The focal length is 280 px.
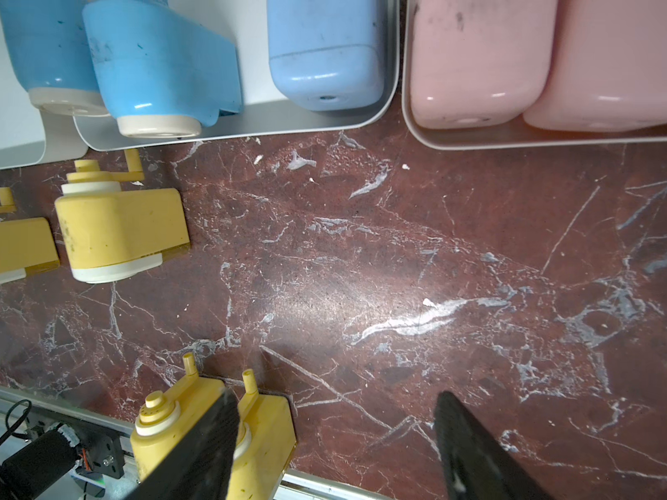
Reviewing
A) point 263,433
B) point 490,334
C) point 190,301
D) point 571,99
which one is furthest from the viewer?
point 190,301

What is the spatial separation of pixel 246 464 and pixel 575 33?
12.17 inches

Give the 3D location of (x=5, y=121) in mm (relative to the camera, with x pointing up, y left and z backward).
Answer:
(138, 378, -322)

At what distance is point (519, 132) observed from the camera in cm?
15.1

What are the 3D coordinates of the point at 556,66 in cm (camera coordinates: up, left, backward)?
(6.8, -8.8, -11.0)

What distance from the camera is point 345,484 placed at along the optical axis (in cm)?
29.6

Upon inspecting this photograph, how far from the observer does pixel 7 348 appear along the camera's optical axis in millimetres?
444

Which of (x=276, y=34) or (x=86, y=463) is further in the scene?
(x=86, y=463)

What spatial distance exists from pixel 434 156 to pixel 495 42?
0.299ft

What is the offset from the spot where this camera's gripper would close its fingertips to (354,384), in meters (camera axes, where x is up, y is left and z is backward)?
(-0.068, -0.018, -0.168)

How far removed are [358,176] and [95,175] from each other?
199 millimetres

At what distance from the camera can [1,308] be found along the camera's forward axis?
42.3 centimetres

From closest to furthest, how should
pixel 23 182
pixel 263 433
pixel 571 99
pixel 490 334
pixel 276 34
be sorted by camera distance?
pixel 571 99 < pixel 276 34 < pixel 490 334 < pixel 263 433 < pixel 23 182

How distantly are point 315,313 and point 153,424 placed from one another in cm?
16.7

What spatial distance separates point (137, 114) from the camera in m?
0.166

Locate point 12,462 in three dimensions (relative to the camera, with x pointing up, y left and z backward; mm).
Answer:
(-255, 412, -366)

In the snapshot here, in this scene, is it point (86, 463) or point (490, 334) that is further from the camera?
point (86, 463)

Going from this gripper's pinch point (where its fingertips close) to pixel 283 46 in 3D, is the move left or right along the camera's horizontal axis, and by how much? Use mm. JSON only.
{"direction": "left", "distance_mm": 25}

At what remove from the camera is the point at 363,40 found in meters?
0.124

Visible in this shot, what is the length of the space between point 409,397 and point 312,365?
0.303ft

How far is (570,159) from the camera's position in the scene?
0.176 metres

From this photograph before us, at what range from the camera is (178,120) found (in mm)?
178

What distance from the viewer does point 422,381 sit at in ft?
0.795

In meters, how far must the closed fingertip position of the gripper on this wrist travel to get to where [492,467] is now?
0.047

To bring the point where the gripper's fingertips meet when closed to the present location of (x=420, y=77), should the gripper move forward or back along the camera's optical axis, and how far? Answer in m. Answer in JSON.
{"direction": "forward", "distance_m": 0.026}

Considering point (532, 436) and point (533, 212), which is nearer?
point (533, 212)

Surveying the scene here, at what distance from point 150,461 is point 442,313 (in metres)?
0.273
